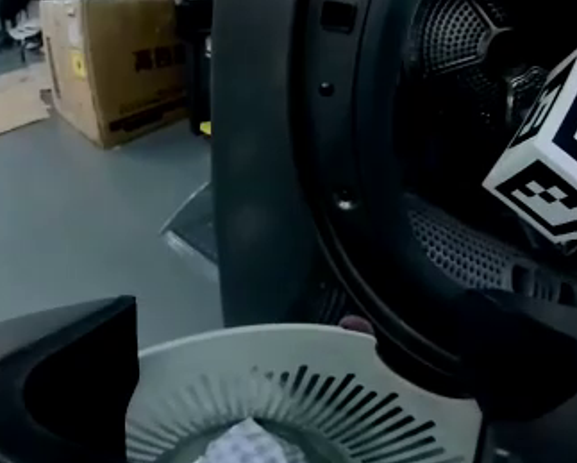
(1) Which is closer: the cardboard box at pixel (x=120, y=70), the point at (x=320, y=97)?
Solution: The point at (x=320, y=97)
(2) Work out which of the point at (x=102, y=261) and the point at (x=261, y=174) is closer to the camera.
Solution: The point at (x=261, y=174)
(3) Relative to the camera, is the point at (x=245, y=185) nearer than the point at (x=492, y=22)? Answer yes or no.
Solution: Yes
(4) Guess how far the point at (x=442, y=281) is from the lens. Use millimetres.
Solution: ~191 mm
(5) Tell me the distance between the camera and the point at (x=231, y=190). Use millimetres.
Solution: ~215 mm
